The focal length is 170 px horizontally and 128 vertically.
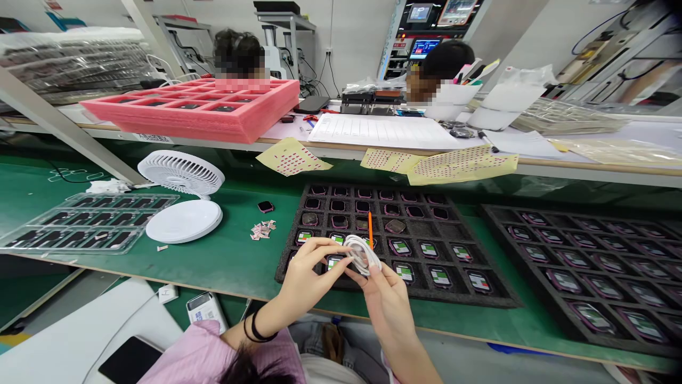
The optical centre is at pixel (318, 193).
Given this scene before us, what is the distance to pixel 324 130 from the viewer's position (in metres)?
0.382

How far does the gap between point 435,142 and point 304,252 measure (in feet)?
1.211

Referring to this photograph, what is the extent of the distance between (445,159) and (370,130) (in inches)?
6.97

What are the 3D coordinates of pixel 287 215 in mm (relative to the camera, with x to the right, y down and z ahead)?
(-90, 85, 487)

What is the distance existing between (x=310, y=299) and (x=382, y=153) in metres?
0.349

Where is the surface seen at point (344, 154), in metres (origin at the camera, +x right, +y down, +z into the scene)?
(0.055, -0.113, 0.376)

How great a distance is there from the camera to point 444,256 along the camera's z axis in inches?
14.87

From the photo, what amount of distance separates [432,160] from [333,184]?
0.275 meters

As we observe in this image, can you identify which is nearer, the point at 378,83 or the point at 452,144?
the point at 452,144

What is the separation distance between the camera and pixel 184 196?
54.0 cm

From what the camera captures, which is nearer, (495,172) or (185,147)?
(495,172)

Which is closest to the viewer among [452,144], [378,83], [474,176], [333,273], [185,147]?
[333,273]

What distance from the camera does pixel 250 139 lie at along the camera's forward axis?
340 mm

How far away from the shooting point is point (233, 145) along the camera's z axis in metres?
0.411

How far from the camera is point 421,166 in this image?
36.7cm

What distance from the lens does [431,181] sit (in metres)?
0.408

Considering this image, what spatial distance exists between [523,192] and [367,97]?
1.328m

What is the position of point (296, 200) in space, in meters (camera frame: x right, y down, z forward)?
(-0.072, 0.030, 0.543)

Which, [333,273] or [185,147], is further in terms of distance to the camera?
[185,147]

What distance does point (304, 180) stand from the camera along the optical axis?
37.61 inches

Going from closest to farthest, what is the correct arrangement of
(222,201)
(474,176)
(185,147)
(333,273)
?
(333,273) → (474,176) → (222,201) → (185,147)

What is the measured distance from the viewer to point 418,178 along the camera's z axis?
40.5cm

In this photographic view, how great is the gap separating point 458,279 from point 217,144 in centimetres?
65.2
